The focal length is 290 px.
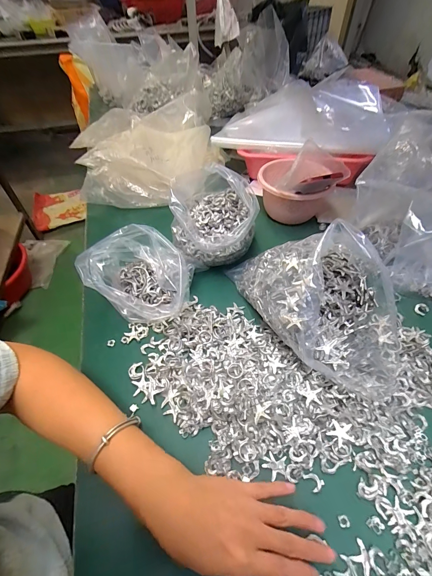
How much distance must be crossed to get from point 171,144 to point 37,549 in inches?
30.70

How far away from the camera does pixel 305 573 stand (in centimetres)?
24.9

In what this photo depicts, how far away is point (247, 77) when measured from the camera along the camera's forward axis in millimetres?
861

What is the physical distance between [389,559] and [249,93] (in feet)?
3.47

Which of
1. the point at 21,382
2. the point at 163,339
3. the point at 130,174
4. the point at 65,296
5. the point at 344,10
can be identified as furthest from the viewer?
the point at 344,10

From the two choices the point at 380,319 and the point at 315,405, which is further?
the point at 380,319

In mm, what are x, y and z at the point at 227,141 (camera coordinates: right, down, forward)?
(25, -326, 645)

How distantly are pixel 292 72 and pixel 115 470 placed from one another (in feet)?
3.91

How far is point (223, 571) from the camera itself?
23.2 centimetres

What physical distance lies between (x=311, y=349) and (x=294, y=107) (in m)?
0.57

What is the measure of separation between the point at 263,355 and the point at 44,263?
1.43 m

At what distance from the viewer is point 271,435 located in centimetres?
33.4

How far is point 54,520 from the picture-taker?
0.37m

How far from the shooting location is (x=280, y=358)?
0.39 meters

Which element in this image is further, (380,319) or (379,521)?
(380,319)

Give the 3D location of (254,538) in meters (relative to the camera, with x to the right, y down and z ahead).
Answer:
(0.033, 0.210, 0.244)

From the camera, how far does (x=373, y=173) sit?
45.9 cm

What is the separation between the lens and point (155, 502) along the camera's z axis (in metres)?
0.25

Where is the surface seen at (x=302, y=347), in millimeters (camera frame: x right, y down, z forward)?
(106, 73, 358)

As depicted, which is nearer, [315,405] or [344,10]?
[315,405]

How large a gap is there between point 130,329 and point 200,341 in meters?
0.11

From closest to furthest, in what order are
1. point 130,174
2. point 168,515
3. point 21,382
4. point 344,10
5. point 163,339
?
point 168,515 < point 21,382 < point 163,339 < point 130,174 < point 344,10

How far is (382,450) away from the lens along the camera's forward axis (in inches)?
12.82
